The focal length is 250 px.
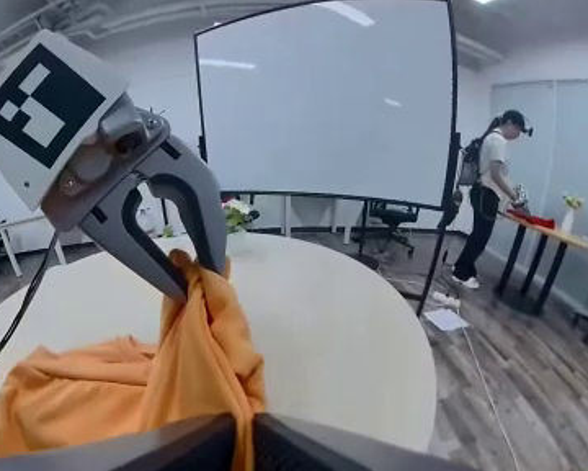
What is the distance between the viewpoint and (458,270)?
234.1cm

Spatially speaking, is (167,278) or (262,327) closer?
(167,278)

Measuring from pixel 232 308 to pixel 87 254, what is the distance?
380.0cm

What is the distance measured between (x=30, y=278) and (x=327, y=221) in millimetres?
4052

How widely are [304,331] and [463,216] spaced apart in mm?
4423

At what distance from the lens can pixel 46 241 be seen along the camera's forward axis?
9.240 ft

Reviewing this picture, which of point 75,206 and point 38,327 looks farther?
point 38,327

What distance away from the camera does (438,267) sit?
8.455 ft

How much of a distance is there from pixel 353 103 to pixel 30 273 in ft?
12.87

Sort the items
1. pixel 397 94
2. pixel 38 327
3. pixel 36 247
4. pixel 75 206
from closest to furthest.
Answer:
pixel 75 206 < pixel 38 327 < pixel 397 94 < pixel 36 247

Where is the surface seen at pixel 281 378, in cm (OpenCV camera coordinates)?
(-1.0, 17.5, 27.0)

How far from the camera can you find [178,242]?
0.71 meters

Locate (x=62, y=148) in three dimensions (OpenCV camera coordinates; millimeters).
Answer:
(-125, -58, 104)

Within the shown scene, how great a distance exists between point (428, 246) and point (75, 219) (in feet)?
12.00

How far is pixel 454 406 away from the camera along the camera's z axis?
958 mm

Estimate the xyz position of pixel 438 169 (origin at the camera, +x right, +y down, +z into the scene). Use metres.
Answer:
(0.598, -0.290, 1.001)

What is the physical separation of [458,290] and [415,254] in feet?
2.75

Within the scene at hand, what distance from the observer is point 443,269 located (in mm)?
2537

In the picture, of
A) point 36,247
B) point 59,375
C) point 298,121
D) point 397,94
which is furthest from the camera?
point 36,247

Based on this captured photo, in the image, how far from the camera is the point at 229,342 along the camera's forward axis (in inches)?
5.91

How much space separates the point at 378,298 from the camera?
47.8 cm

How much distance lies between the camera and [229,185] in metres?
1.33

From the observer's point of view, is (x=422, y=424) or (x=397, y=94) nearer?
(x=422, y=424)
